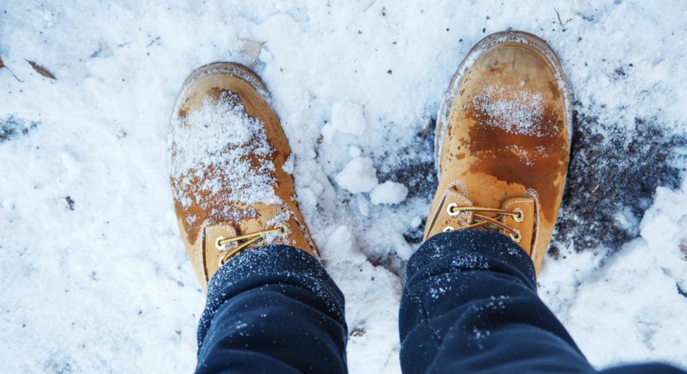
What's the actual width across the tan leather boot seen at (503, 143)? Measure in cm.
10.8 cm.
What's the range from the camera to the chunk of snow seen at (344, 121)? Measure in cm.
46.8 cm.
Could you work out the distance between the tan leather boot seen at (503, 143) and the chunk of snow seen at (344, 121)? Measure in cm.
13.4 cm.
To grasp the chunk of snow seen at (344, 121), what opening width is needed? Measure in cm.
4.2 cm.
